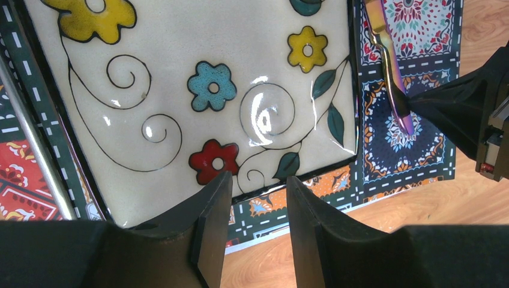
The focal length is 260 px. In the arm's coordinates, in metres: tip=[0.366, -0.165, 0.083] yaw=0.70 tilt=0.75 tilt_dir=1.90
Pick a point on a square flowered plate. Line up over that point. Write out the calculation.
Square flowered plate: pixel (206, 85)
Spot straight below the gripper: (235, 157)
Error right in the picture ≈ -0.022 m
Error up in the picture ≈ 0.054 m
Picture right, in the arm's axes = (cos(yaw), sin(yaw)) = (cos(0.70), sin(0.70)) = (0.765, 0.644)
Picture up, in the arm's axes = (-sin(yaw), cos(yaw)) = (-0.644, 0.765)
Move = error right * picture right + error up * picture up = -0.022 * (0.765, 0.644) + 0.054 * (-0.644, 0.765) = (-0.052, 0.027) m
Target = tip + move = (0.366, -0.165) + (-0.052, 0.027) = (0.314, -0.138) m
Distance to move = sqrt((-0.052)^2 + 0.027^2) = 0.059 m
Lined up to begin with (within 0.02 m)? 0.059 >= 0.02, so no
